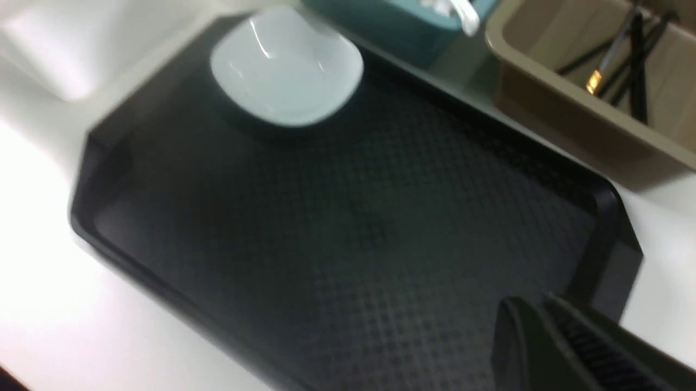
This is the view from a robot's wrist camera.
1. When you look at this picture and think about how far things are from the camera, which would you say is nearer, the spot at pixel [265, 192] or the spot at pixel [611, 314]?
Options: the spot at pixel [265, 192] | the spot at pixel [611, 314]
the spot at pixel [611, 314]
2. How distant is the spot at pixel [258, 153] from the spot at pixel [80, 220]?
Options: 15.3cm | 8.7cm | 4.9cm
15.3cm
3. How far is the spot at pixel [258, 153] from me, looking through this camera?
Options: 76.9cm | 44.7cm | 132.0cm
44.7cm
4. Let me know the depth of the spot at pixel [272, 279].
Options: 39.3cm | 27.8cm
39.3cm
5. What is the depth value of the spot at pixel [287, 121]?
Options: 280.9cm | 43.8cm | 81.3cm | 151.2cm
43.8cm
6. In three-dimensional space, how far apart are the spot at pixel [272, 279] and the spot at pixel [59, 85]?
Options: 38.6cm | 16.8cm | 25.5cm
25.5cm
